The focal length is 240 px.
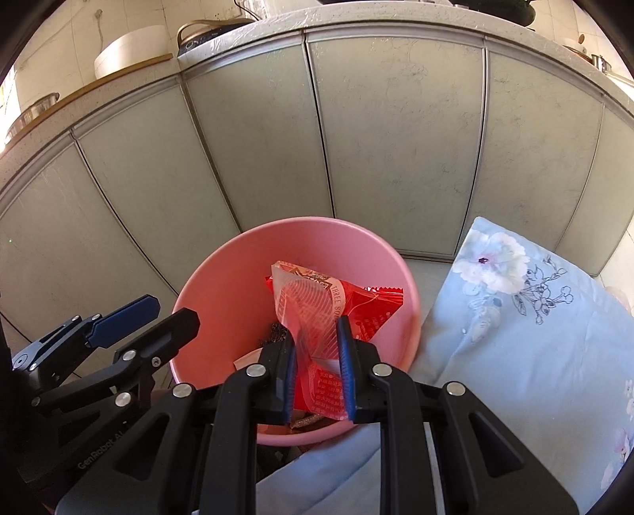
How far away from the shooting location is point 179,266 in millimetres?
630

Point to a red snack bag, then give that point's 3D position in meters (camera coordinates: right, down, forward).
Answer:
[336,305], at (0.010, 0.022, 0.123)

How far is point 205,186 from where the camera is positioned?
68.7 centimetres

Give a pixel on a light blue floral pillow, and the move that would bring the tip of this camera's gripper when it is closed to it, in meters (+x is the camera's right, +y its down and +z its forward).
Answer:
[523,317], offset (0.177, 0.012, 0.022)

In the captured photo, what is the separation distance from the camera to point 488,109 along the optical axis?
360 millimetres

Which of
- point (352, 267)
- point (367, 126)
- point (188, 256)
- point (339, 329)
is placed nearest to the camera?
point (339, 329)

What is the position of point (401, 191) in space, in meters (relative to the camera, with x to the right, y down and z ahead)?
(0.225, -0.185, 0.605)

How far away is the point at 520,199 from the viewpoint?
0.481m

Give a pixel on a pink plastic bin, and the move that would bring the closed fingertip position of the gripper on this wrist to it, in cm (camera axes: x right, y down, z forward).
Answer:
[222,293], offset (-10.9, 0.0, 13.0)

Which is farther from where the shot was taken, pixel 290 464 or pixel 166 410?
pixel 290 464

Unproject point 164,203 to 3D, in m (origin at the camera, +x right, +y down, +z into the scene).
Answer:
(-0.409, -0.154, 0.545)

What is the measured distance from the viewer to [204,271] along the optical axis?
0.786 feet

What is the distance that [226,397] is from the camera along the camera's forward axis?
0.206 ft

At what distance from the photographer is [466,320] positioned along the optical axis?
0.158 metres

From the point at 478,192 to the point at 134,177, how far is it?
2.843 ft

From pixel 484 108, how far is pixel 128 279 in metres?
0.915

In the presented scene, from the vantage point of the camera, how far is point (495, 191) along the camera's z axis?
50.0cm

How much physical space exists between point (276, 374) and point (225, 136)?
2.339 ft

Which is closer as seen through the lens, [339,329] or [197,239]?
[339,329]

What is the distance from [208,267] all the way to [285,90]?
1.561 feet
